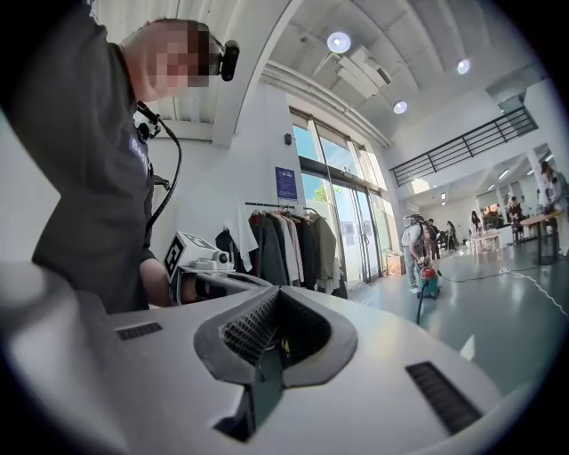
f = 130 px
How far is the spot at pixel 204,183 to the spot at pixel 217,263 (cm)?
140.8
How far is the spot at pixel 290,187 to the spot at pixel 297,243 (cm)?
94.4
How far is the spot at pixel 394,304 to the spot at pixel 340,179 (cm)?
272.5
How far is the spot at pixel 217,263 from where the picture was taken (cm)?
20.7
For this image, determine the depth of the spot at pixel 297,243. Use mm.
1166
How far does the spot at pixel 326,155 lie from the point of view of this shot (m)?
3.177
